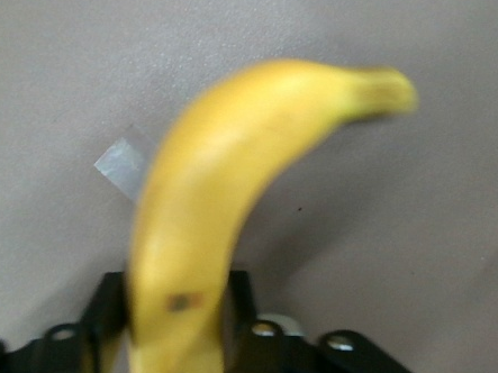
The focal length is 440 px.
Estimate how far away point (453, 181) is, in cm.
17.5
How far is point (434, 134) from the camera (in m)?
0.175
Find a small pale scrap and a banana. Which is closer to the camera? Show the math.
Small pale scrap: at (121, 163), depth ≈ 16.9 cm
Banana: at (211, 218), depth ≈ 14.2 cm
Comparison: 14.2 < 16.9
Closer to the camera: banana
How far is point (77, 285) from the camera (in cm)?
17.2
